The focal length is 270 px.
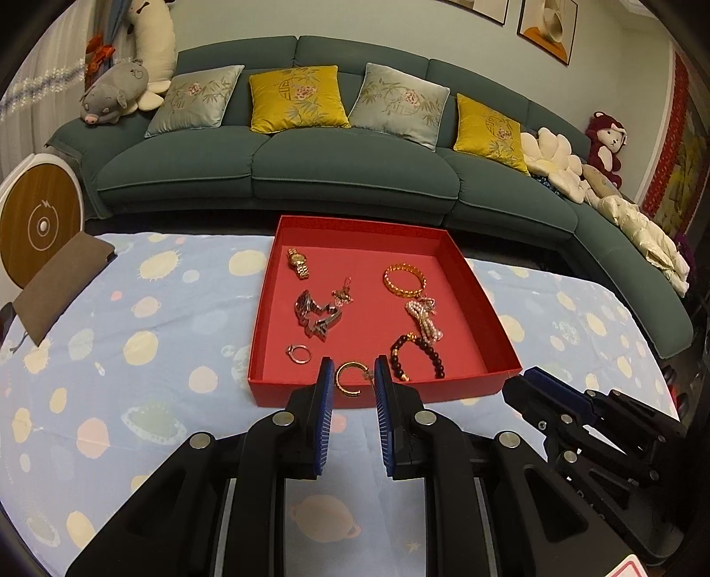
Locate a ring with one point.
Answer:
(298, 354)

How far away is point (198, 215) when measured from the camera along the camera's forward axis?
109.7cm

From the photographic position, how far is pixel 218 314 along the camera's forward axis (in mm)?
274

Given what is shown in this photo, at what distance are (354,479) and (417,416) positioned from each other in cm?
14.9

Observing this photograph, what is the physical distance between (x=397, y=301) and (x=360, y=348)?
0.288 ft

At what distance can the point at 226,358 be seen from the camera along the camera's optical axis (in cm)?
24.0

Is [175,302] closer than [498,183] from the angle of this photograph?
Yes

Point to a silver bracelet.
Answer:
(317, 318)

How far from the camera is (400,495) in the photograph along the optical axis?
176 millimetres

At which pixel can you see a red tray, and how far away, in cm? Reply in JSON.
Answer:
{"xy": [484, 306], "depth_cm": 29.1}

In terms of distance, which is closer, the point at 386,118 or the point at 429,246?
the point at 429,246

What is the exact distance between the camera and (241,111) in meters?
0.972

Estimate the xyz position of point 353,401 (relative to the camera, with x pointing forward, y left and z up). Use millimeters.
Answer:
(215, 2, -84)

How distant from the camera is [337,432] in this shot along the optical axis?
0.690 ft

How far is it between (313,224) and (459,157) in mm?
939

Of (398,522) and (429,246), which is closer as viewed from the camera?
(398,522)

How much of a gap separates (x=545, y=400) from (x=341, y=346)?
198mm

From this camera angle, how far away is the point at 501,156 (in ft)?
3.474

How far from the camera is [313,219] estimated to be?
1.156ft

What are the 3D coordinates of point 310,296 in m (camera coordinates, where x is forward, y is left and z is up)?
(0.289, 0.048, 0.002)

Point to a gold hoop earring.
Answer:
(351,378)

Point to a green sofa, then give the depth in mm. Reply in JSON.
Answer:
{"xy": [355, 178], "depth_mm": 806}

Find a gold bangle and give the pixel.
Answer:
[404,281]
